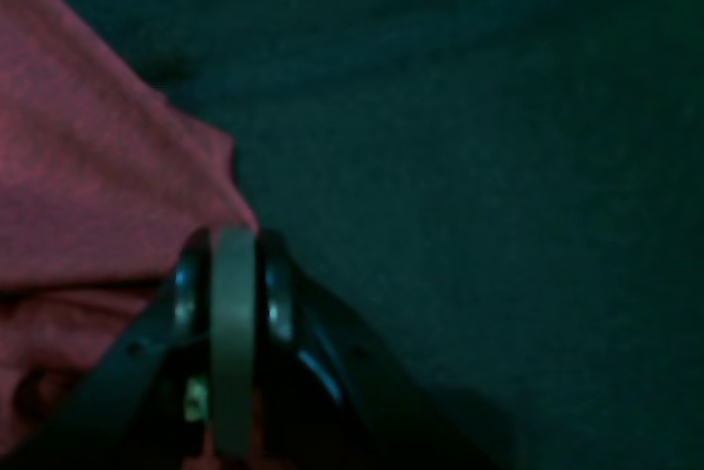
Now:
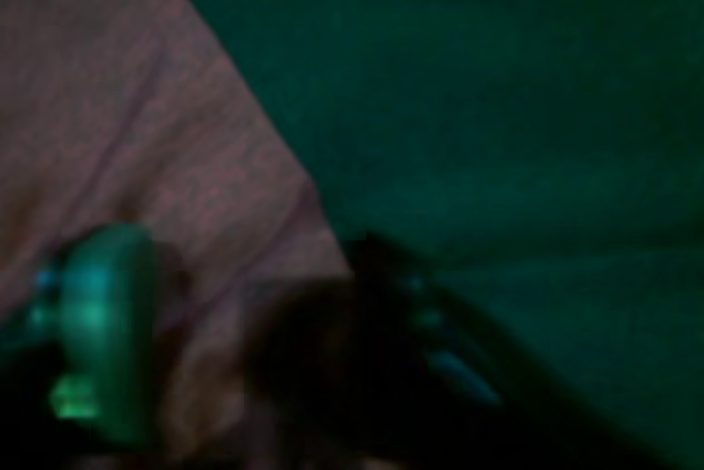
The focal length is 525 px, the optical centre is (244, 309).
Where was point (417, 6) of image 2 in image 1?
out of view
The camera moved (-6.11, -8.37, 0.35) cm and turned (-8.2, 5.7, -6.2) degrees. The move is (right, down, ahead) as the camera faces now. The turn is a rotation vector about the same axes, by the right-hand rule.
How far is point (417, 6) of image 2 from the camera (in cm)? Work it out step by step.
Same point in image 1: out of view, so can't triangulate
Depth ≈ 12.8 cm
